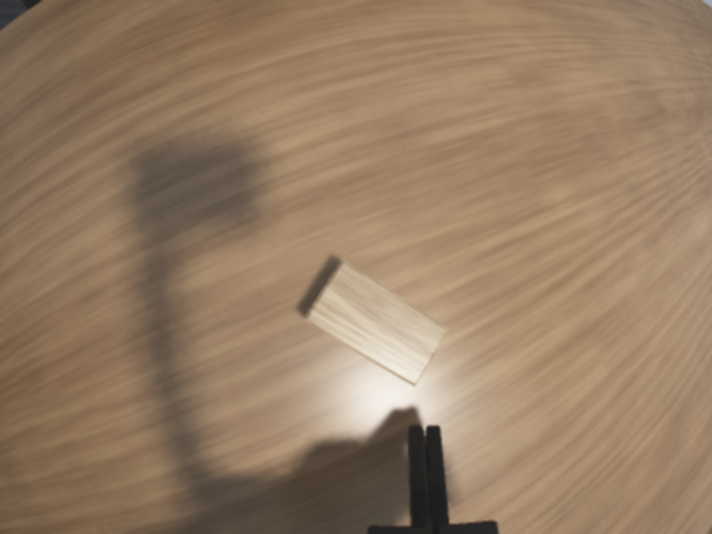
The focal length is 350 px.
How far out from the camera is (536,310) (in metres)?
0.125

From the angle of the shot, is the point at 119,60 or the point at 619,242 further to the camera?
the point at 619,242

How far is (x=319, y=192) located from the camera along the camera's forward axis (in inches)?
4.65

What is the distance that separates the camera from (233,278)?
111 mm

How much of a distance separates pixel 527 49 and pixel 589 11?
0.106 meters

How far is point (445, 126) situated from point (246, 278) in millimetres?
94

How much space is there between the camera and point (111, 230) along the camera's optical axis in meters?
0.106

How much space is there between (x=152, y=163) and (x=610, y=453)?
0.783ft

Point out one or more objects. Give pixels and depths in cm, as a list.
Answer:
- block (376, 324): 10.4 cm

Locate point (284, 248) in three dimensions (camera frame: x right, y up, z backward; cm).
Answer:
(-2.4, 0.6, -11.4)

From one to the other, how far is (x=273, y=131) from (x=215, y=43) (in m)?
0.054

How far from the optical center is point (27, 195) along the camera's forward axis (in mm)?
100

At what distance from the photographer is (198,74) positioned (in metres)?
0.117

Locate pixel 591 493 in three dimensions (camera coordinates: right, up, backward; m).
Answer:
(0.113, -0.114, -0.119)

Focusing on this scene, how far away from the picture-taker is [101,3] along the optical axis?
11.3 centimetres

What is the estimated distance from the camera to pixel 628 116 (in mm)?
152
